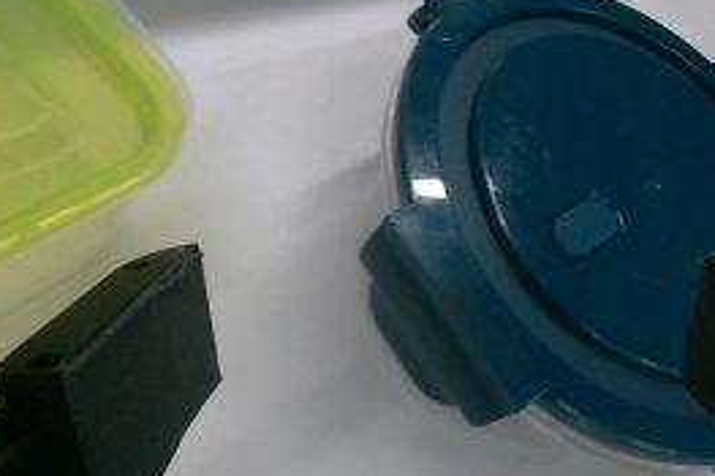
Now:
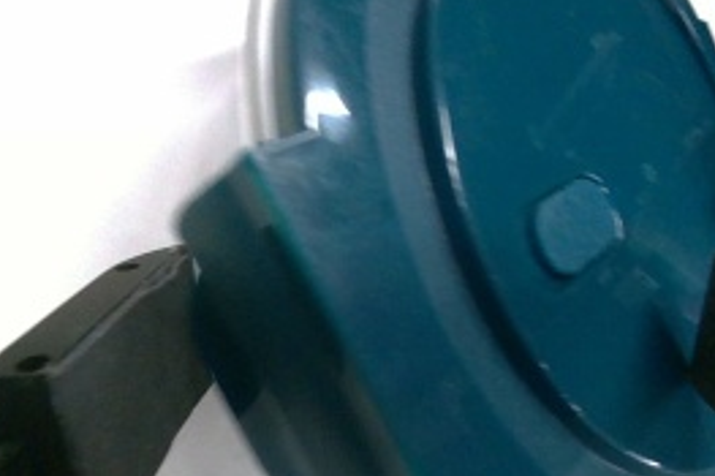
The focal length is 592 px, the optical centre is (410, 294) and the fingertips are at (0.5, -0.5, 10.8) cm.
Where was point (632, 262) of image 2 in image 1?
[637, 245]
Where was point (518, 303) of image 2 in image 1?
[545, 275]
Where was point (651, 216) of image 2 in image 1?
[655, 214]
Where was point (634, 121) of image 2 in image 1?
[645, 153]
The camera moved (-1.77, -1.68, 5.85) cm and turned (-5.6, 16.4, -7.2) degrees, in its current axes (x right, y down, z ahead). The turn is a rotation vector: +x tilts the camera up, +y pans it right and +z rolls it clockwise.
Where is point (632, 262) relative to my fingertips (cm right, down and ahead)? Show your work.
Same point in image 1: (637, 245)
Lens distortion: small
Corrected for the turn = (637, 245) rotated by (5.6, -16.4, 7.2) degrees = (467, 208)
Shift in x = 467 - 632 = -165 px
Pixels from centre = 467 - 410 = 57 px
Depth = (focal length × move right - pixels from centre × move ahead) / shift = (592 × (-1.77) - 57 × 5.85) / (-165) = (-1047.84 - 333.45) / (-165) = -1381.29 / (-165) = 8.4 cm
Right of the camera = (x - centre x) × depth / focal length = (632 - 410) × 8.4 / 592 = 3.2 cm
Down from the camera = (y - centre y) × depth / focal length = (262 - 294) × 8.4 / 592 = -0.5 cm
Offset = (right, down, depth) - fingertips = (3.2, -0.5, 8.4) - (0.5, -0.5, 10.8) = (2.7, 0.0, -2.4) cm
Between the fingers? maybe
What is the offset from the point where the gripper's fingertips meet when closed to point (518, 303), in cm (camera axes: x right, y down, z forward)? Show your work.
Same point in image 1: (545, 275)
Lens distortion: small
Corrected for the turn = (545, 275) rotated by (5.6, -16.4, 7.2) degrees = (379, 224)
Shift in x = 379 - 518 = -139 px
Pixels from centre = 379 - 410 = -31 px
Depth = (focal length × move right - pixels from centre × move ahead) / shift = (592 × (-1.77) - (-31) × 5.85) / (-139) = (-1047.84 - (-181.35)) / (-139) = -866.49 / (-139) = 6.2 cm
Right of the camera = (x - centre x) × depth / focal length = (518 - 410) × 6.2 / 592 = 1.1 cm
Down from the camera = (y - centre y) × depth / focal length = (303 - 294) × 6.2 / 592 = 0.1 cm
Offset = (right, down, depth) - fingertips = (1.1, 0.1, 6.2) - (0.5, -0.5, 10.8) = (0.6, 0.6, -4.6) cm
Between the fingers? maybe
